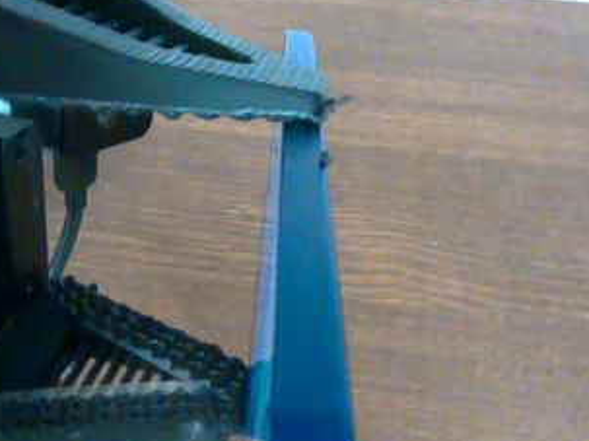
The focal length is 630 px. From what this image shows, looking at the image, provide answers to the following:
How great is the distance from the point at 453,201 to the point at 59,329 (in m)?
0.288

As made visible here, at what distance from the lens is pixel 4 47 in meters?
0.101

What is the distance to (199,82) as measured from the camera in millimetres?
111

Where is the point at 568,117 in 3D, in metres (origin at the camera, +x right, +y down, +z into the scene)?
(0.185, -0.070, 0.431)

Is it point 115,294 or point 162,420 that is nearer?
point 162,420

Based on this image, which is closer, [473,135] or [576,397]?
[576,397]

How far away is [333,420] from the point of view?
69mm

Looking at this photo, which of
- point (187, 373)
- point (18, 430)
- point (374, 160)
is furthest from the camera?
point (374, 160)

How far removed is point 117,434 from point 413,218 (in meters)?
0.281

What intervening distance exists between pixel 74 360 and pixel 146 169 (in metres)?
0.259

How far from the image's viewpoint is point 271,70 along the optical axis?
12.0 cm

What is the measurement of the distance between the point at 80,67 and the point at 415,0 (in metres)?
0.419

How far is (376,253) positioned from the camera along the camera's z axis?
1.264 ft

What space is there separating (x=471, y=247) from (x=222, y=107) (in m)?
0.301

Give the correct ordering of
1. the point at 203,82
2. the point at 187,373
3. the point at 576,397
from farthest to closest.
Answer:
the point at 576,397 > the point at 187,373 > the point at 203,82

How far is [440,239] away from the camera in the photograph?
390 mm

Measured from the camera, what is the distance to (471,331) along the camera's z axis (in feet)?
1.192

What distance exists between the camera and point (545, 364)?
355 millimetres

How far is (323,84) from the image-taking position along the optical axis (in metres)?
0.123

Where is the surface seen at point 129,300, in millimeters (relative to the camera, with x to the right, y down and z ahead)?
(-98, 47, 371)

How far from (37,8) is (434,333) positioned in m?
0.304

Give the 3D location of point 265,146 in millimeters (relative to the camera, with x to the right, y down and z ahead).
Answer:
(-20, -49, 420)

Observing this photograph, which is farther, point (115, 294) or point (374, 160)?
point (374, 160)
